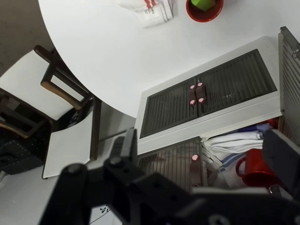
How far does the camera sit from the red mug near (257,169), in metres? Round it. That's 0.51 metres.
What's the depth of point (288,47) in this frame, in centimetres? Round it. Roughly 36 centimetres.
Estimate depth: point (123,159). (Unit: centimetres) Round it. That's 12 centimetres.
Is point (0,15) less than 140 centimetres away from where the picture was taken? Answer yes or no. No.
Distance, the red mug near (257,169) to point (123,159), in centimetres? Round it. It's about 48 centimetres.
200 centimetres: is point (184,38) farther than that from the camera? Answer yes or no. No.
